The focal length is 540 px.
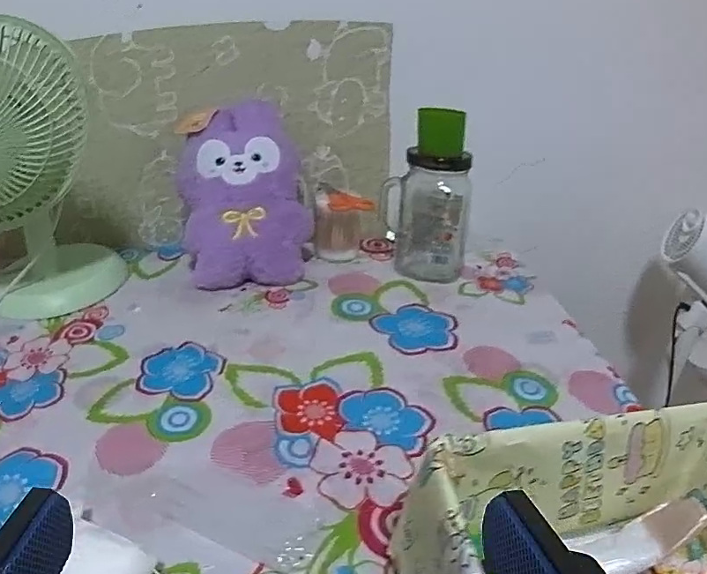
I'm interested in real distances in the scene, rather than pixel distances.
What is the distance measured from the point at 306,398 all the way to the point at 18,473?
0.739ft

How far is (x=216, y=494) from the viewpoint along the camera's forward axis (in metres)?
0.318

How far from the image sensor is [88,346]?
466 mm

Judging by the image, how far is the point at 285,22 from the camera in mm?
599

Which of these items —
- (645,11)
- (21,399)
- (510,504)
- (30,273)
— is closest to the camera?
(510,504)

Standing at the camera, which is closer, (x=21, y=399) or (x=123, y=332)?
(x=21, y=399)

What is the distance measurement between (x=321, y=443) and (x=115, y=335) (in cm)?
24.5

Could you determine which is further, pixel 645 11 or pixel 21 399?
pixel 645 11

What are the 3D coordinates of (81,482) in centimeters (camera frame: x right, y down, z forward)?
(-17.9, 12.9, 31.2)

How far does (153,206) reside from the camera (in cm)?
66.9

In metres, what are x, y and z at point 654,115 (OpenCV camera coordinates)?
(0.462, -0.267, 0.708)

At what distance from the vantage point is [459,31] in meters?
0.630

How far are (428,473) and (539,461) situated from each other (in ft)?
0.203

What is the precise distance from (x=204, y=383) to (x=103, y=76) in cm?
42.3

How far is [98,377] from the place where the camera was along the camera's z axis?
420 mm

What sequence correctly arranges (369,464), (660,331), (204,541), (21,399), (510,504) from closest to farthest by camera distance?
(510,504) → (204,541) → (369,464) → (21,399) → (660,331)

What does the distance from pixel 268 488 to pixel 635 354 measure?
2.663 feet

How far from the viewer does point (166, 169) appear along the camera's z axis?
65.1cm

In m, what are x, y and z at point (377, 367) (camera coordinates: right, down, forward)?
(0.021, 0.067, 0.453)

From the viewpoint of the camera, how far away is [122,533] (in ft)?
0.917

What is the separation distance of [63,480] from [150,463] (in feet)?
0.209

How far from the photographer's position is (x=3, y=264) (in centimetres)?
64.1

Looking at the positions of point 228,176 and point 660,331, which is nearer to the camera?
point 228,176
